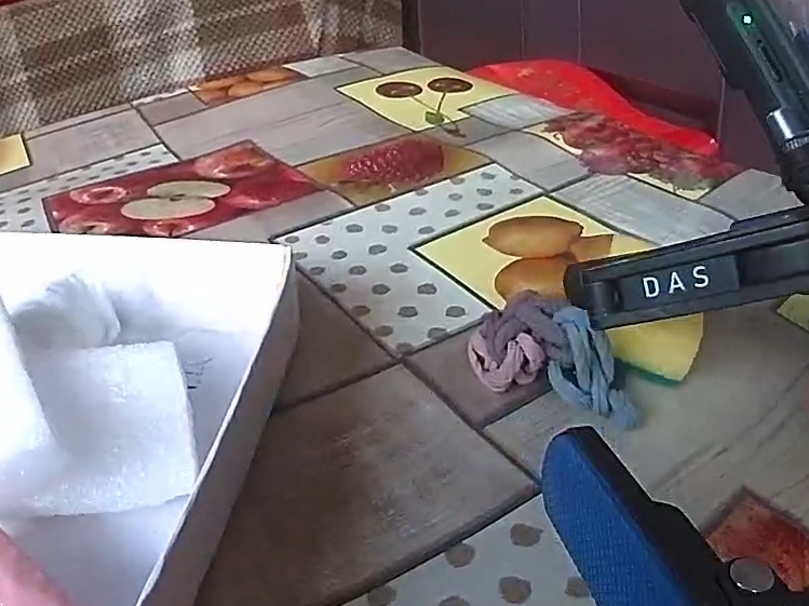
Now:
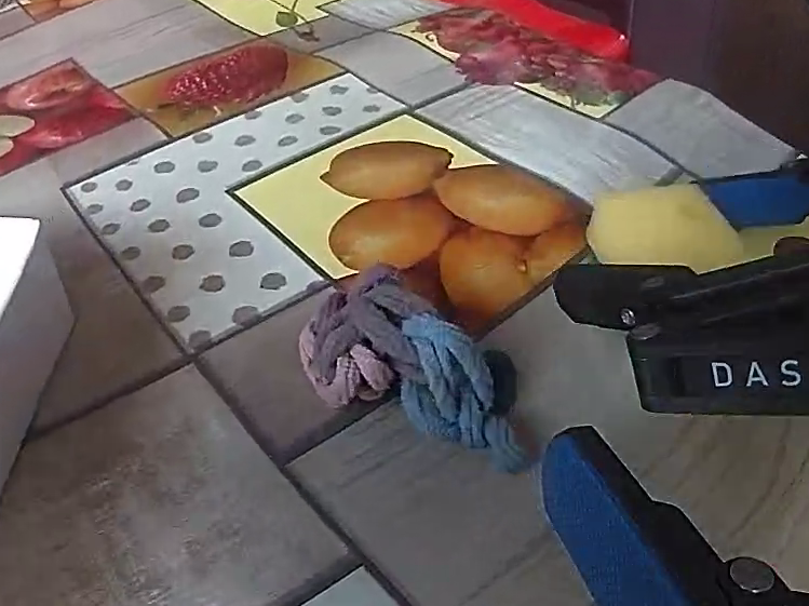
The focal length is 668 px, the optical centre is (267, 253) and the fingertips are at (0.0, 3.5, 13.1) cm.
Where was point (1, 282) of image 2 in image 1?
[268, 289]
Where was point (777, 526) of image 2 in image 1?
out of view
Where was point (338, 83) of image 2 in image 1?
[487, 171]
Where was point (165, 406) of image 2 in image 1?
[384, 392]
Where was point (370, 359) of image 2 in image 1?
[530, 343]
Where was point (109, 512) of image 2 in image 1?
[348, 460]
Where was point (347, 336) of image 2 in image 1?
[513, 327]
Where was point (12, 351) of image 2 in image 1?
[274, 343]
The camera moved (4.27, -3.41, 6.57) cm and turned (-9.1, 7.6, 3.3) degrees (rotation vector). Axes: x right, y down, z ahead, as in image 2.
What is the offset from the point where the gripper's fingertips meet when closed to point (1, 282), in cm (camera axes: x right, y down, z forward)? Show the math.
Same point in image 1: (268, 289)
Lens distortion: too large to triangulate
Depth by eye ≈ 20.8 cm
Right of the camera ≈ -8.8 cm
Down from the camera ≈ 1.0 cm
Offset = (right, down, depth) − fingertips = (-8.8, 1.0, 20.8) − (0.0, 3.5, 13.1) = (-8.8, -2.5, 7.7) cm
Between the fingers? no
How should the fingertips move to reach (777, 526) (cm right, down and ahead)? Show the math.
Same point in image 1: out of view, so can't triangulate
Depth by eye ≈ 12.6 cm
Right of the camera ≈ 13.4 cm
Down from the camera ≈ 7.2 cm
Offset = (right, down, depth) − fingertips = (13.4, 7.2, 12.6) − (0.0, 3.5, 13.1) = (13.4, 3.7, -0.5) cm
Between the fingers? no
